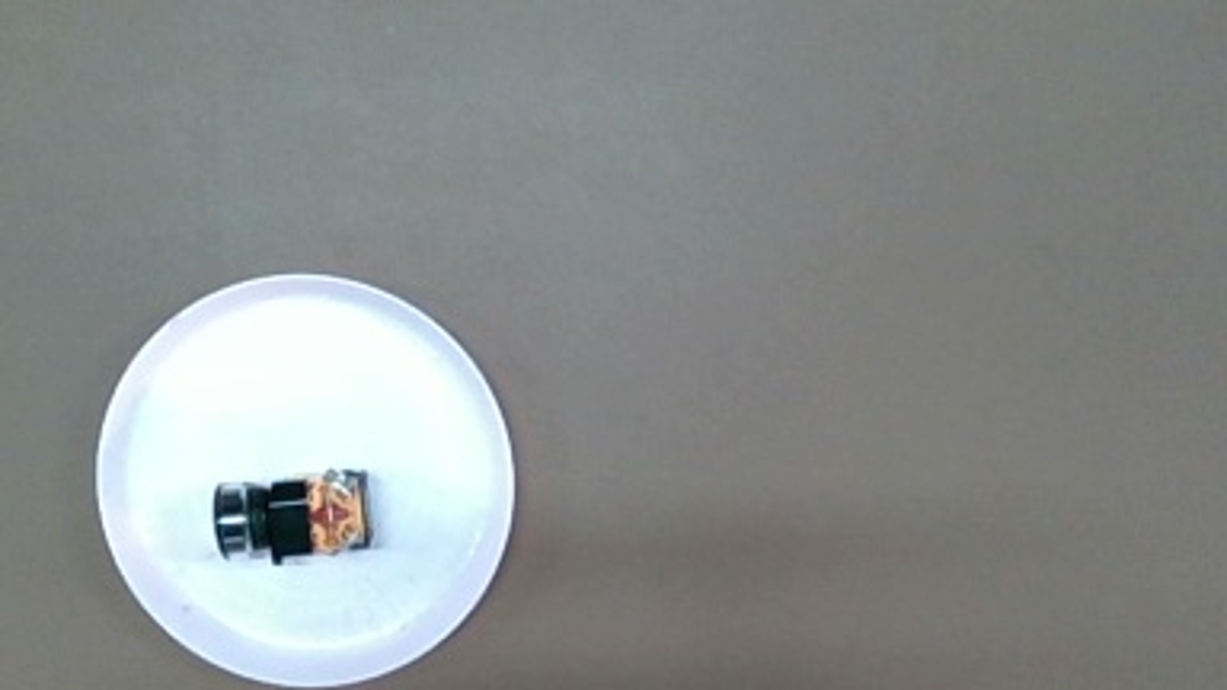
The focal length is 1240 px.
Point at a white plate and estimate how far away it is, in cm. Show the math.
Location: (289, 375)
Endpoints: (100, 480), (512, 480)
Span in the image = 512 - 100 = 412 px
True span ~ 18.5 cm
Distance = focal length * true span / span in the image = 1240 * 18.5 / 412 = 55.7 cm
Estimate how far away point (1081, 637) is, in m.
0.58
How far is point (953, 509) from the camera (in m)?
0.57
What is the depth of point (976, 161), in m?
0.55
